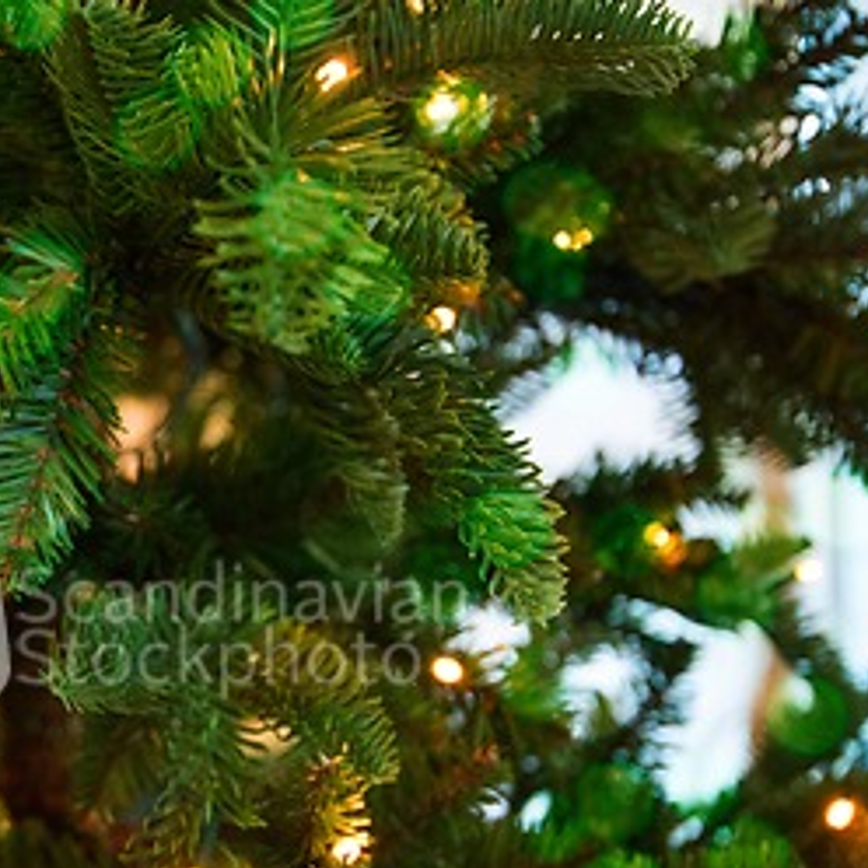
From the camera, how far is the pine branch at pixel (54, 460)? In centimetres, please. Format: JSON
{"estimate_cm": 60.6}
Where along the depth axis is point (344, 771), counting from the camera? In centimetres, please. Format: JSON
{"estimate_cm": 63.9}
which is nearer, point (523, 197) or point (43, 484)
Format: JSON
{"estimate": "point (43, 484)"}
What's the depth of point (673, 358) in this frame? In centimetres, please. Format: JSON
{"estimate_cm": 83.0}
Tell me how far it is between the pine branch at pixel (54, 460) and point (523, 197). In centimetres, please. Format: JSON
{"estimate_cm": 21.2}
